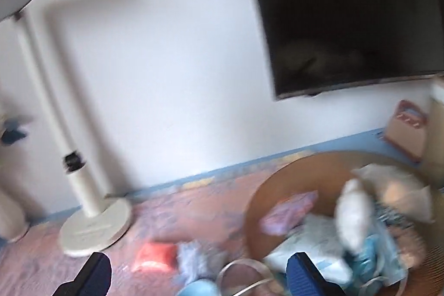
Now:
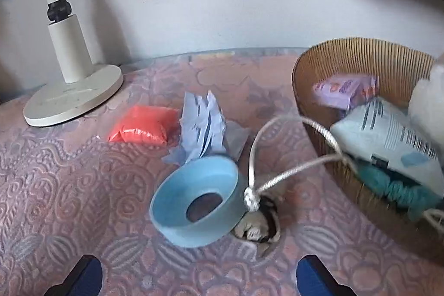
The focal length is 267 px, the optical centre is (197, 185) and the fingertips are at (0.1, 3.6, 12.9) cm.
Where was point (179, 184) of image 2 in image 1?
out of view
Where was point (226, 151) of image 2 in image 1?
[210, 274]
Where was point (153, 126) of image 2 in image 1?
[162, 259]
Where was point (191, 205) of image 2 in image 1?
out of view
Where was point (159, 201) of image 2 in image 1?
out of view
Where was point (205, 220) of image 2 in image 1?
out of view
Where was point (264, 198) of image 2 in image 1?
out of view
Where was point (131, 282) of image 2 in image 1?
out of view
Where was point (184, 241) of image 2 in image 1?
out of view
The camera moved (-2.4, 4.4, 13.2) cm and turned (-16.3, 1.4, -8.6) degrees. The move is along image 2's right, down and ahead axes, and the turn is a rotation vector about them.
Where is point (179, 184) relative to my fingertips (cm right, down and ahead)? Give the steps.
Match in image 1: out of view, so can't triangulate
Depth by eye ≈ 20.1 cm
Right of the camera = (x − centre x) × depth ÷ focal length = (179 − 197) × 20.1 ÷ 267 = -1.4 cm
Down from the camera = (y − centre y) × depth ÷ focal length = (184 − 185) × 20.1 ÷ 267 = -0.1 cm
From the fingertips = (right, down, depth) − fingertips = (-1.4, -0.1, 20.1) − (0.1, 3.6, 12.9) = (-1.5, -3.7, 7.2) cm
Between the fingers? no
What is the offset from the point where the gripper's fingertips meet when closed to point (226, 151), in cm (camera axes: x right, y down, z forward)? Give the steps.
Match in image 1: (210, 274)
Lens distortion: too large to triangulate
Depth by eye ≈ 20.6 cm
Right of the camera = (x − centre x) × depth ÷ focal length = (226 − 197) × 20.6 ÷ 267 = 2.2 cm
Down from the camera = (y − centre y) × depth ÷ focal length = (151 − 185) × 20.6 ÷ 267 = -2.6 cm
From the fingertips = (right, down, depth) − fingertips = (2.2, -2.6, 20.6) − (0.1, 3.6, 12.9) = (2.1, -6.2, 7.7) cm
Between the fingers? no
